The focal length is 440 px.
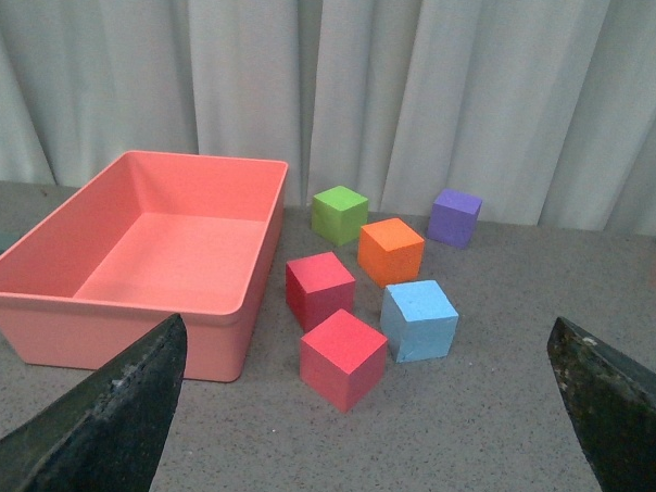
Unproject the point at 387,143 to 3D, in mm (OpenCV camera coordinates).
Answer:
(93, -161, 688)

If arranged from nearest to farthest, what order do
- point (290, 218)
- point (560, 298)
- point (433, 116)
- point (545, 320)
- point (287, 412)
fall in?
1. point (287, 412)
2. point (545, 320)
3. point (560, 298)
4. point (433, 116)
5. point (290, 218)

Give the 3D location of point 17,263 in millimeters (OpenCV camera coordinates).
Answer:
(-303, 17, 417)

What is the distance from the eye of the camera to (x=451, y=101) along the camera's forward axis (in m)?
0.619

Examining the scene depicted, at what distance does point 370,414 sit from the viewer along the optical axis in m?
0.403

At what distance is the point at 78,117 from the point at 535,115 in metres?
0.712

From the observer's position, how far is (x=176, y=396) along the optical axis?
92mm

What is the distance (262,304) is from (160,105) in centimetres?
36.9

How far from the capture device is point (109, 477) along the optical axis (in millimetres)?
69

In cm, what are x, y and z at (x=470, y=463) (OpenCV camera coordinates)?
(12.3, 18.6, 36.8)

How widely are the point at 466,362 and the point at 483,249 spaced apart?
244 millimetres

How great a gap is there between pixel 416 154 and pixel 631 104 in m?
0.304

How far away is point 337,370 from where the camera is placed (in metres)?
0.379

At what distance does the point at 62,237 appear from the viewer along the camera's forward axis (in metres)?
0.485

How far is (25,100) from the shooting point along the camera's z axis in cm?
69.4

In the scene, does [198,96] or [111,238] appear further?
[198,96]

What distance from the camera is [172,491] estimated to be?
0.332 meters

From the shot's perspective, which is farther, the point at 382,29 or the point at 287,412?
the point at 382,29

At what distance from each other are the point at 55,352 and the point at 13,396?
52 mm

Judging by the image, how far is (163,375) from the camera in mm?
85

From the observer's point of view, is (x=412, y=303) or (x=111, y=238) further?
(x=111, y=238)

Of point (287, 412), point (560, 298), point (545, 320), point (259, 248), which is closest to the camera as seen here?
point (287, 412)

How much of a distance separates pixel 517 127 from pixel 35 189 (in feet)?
2.605
